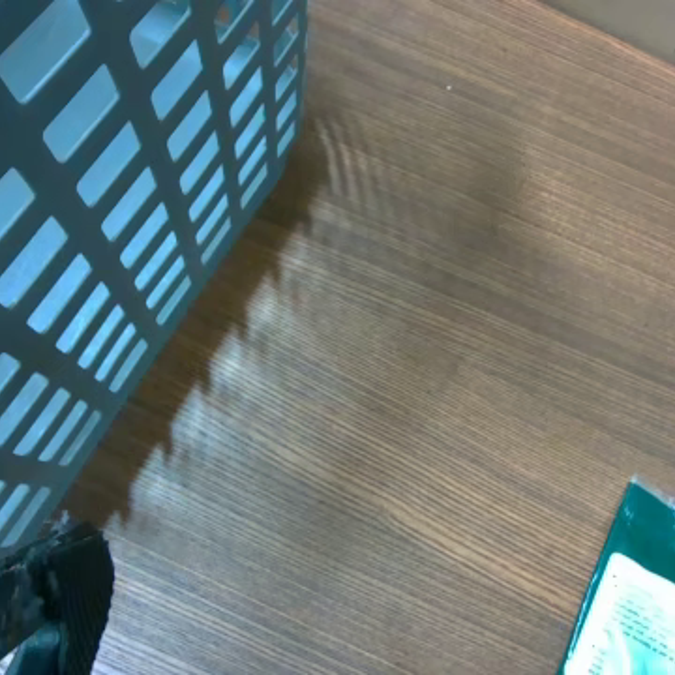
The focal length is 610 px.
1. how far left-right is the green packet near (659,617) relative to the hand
Right 11.5 cm
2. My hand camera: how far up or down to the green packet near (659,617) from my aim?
Down 18.7 cm
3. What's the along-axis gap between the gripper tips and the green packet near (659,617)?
14.0 cm
